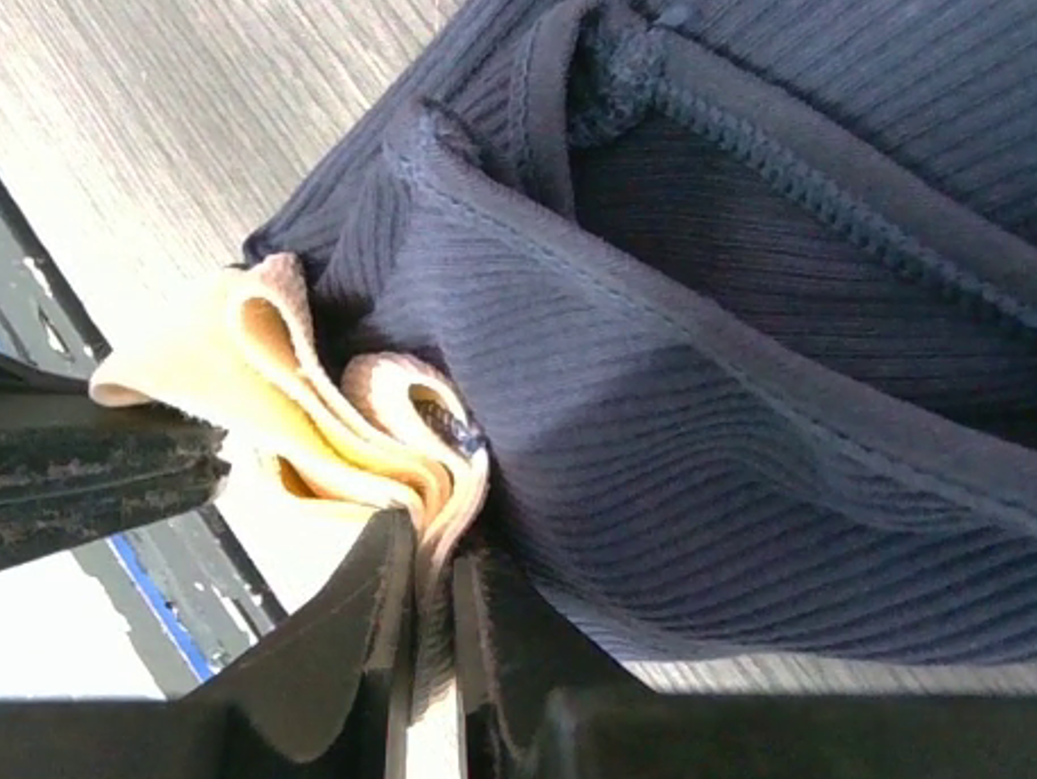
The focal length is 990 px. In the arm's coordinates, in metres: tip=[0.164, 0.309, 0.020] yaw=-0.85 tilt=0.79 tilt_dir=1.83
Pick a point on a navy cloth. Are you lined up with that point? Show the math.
Navy cloth: at (874, 196)
Going straight down, the gripper lands at: (491, 490)
Error right in the picture ~ 0.053 m
Error up in the picture ~ 0.065 m
Picture right, in the arm's axes = (cos(yaw), sin(yaw)) = (cos(-0.85), sin(-0.85)) = (0.660, -0.751)
Picture up, in the arm's axes = (-sin(yaw), cos(yaw)) = (0.751, 0.660)
Move = error right * picture right + error up * picture up = 0.053 * (0.660, -0.751) + 0.065 * (0.751, 0.660) = (0.084, 0.003) m
Goal = tip + move = (0.164, 0.309) + (0.084, 0.003) = (0.248, 0.312) m
Distance to move = sqrt(0.084**2 + 0.003**2) = 0.084 m
Lined up (within 0.02 m)? 0.084 >= 0.02, so no
